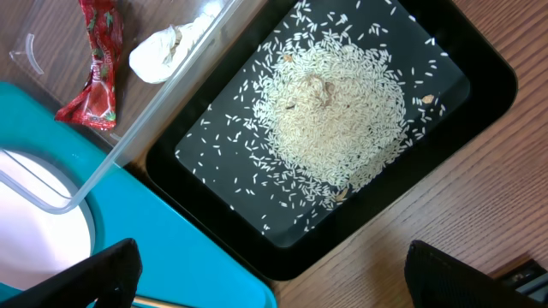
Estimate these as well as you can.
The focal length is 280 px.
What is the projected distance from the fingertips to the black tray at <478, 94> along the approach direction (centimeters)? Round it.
About 17 cm
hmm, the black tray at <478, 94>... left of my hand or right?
Right
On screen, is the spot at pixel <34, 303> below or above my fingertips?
Below
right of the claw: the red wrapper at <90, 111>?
No
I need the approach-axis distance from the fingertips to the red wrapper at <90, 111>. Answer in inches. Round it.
About 8 in
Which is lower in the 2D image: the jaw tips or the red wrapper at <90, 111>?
The jaw tips
